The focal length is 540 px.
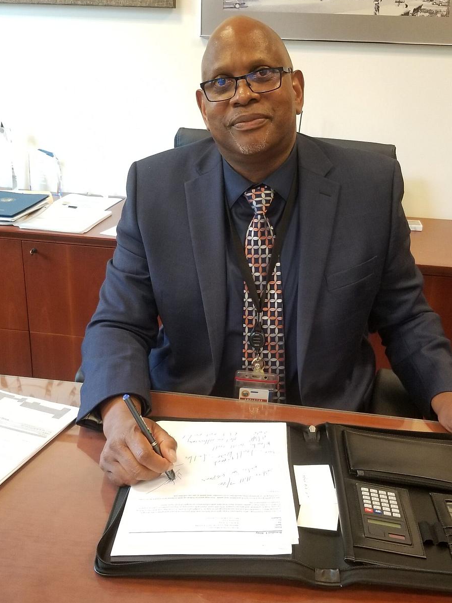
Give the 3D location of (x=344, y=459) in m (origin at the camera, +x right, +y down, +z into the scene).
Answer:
(0.20, 0.26, 0.89)

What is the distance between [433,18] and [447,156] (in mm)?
573

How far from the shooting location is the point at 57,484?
892 millimetres

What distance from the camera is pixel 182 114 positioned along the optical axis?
2.57 meters

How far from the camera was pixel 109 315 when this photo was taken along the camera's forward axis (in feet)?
4.27

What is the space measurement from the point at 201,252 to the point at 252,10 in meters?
1.54

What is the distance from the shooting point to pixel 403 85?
2.36 meters

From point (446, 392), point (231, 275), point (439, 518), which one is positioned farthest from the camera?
point (231, 275)

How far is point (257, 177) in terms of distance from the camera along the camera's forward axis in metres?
1.39

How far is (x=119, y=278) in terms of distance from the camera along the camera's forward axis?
1378 millimetres

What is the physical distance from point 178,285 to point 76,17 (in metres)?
1.80

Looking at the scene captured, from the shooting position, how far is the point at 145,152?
8.75ft

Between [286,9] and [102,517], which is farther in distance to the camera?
[286,9]

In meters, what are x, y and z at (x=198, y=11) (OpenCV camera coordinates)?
(-0.12, -1.29, 2.40)

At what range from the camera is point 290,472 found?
35.0 inches

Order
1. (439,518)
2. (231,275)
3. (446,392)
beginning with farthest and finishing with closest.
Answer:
(231,275) → (446,392) → (439,518)

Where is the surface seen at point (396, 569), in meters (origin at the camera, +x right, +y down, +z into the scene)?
(0.22, 0.35, 0.70)

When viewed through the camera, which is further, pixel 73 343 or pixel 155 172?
pixel 73 343

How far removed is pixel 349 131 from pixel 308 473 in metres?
1.95

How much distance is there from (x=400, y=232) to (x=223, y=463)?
0.78 metres

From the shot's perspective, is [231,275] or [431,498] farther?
[231,275]

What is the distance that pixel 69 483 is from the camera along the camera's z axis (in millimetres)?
893

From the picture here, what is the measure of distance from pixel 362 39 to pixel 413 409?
1.73 m
